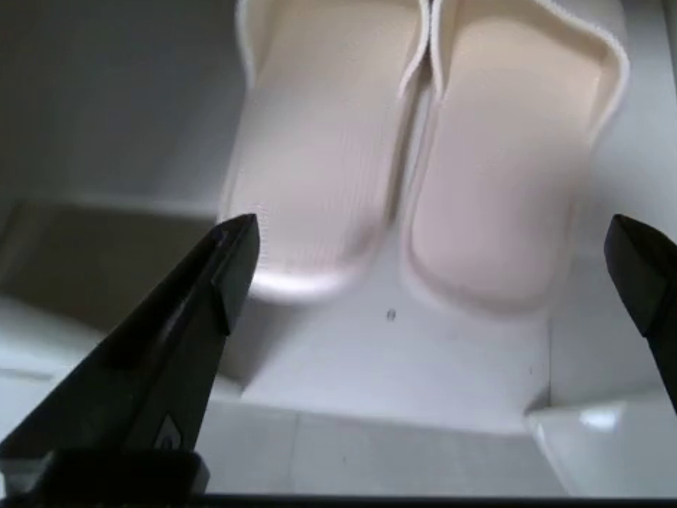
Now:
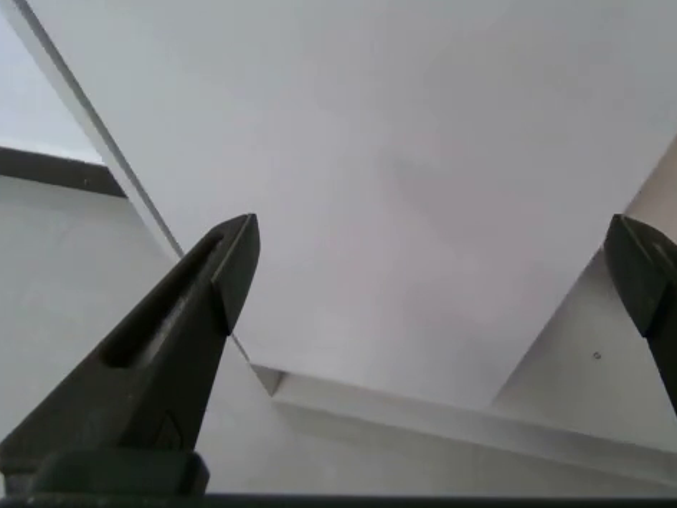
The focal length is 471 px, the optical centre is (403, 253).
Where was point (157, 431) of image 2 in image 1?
on the gripper
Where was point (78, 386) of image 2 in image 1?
on the gripper
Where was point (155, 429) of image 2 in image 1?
on the gripper
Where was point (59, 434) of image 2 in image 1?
on the gripper
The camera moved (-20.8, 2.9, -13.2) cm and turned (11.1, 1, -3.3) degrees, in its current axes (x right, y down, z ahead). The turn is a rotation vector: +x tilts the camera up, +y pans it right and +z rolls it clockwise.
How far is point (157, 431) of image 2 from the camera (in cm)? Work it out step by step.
In image 1: it moves with the camera, so can't triangulate
Estimated depth ≈ 7.3 cm
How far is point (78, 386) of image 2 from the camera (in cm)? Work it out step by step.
In image 1: it moves with the camera, so can't triangulate
Estimated depth ≈ 7.1 cm
